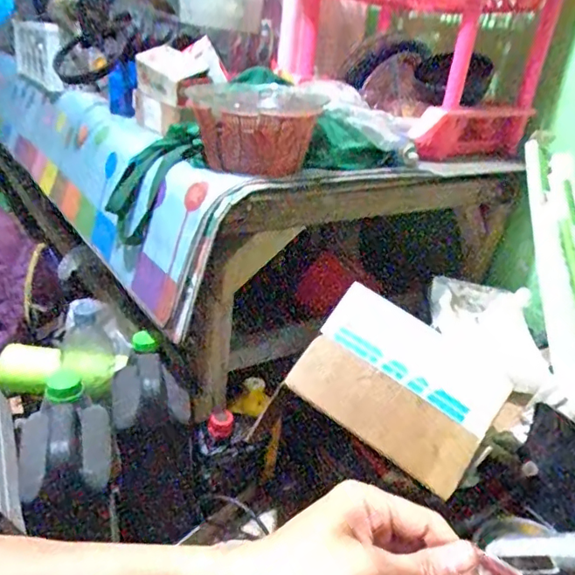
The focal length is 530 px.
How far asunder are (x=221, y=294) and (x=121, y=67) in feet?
1.843

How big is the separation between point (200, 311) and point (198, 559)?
57.4cm

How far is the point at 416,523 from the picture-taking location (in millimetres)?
280

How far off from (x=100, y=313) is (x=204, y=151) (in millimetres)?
494

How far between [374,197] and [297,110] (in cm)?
22.5

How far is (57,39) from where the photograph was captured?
1.154 m

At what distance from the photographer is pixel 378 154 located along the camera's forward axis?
861mm

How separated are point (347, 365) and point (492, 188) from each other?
52.7cm

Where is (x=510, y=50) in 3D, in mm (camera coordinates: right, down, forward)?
(443, -471, 1056)

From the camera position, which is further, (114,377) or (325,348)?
(114,377)

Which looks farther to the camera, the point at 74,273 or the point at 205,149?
the point at 74,273

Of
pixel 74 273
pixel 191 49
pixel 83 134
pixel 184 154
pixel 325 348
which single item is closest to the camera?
pixel 325 348

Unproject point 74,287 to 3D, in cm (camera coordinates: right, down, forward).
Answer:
(-52.4, 0.1, 131.1)

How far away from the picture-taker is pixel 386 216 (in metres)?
0.960

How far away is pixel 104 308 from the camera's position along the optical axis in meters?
1.127

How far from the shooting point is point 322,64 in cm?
120.5

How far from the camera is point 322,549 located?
255 mm

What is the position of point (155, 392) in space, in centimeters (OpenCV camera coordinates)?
(-20.2, 16.1, 81.1)

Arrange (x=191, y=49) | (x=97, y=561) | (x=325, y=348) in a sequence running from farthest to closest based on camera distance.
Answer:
(x=191, y=49) > (x=325, y=348) > (x=97, y=561)

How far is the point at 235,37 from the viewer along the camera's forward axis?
1.228m

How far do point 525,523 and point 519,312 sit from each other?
43.9 cm

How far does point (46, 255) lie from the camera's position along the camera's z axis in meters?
1.256

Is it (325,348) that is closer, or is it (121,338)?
(325,348)
